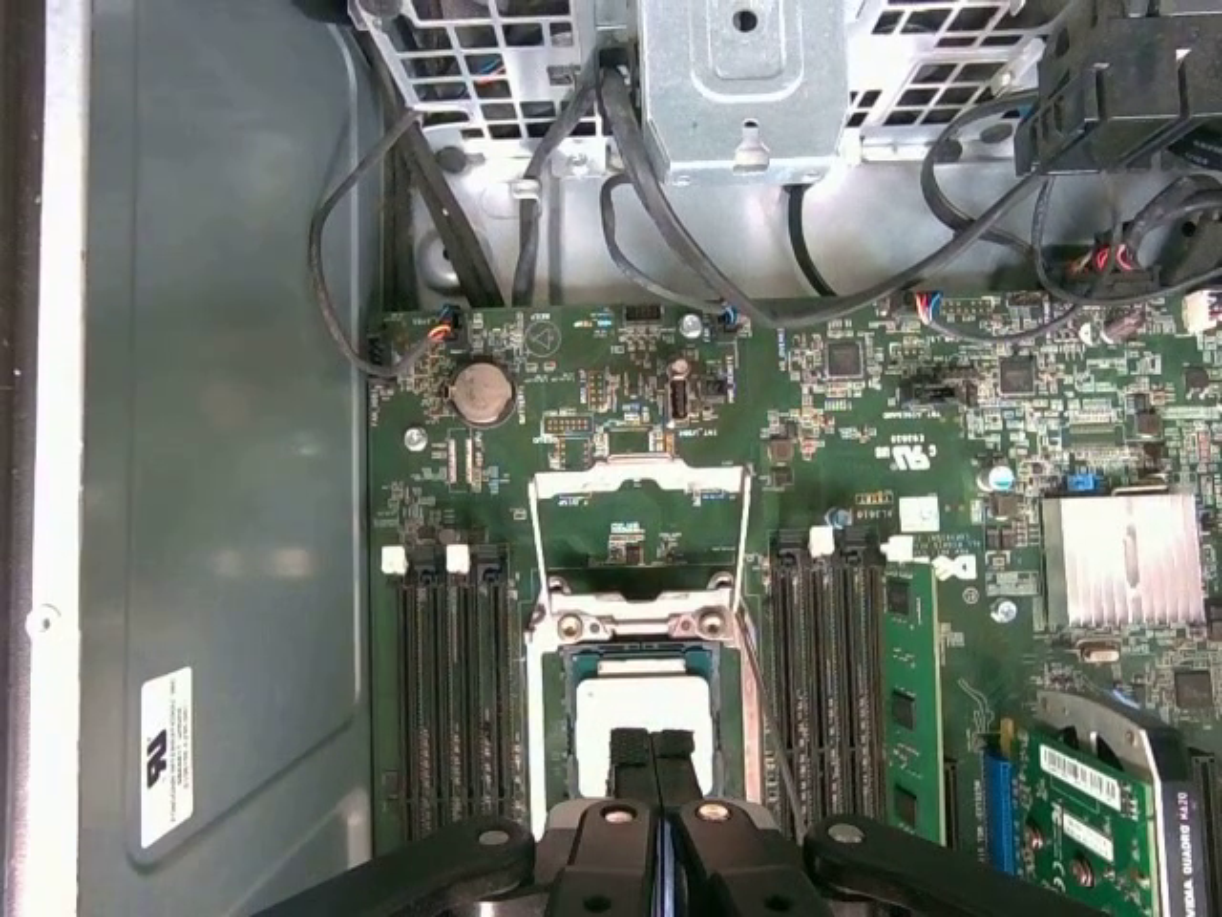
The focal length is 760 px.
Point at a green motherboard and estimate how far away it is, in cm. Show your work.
Location: (936, 530)
Edges: (795, 333), (795, 824)
Apparent span = 824 − 333 = 491 px
True span ≈ 16.2 cm
Distance = focal length × true span / apparent span = 760 × 16.2 / 491 = 25.1 cm
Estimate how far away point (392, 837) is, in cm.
24.9
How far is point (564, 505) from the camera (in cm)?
25.5
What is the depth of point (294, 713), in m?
0.200
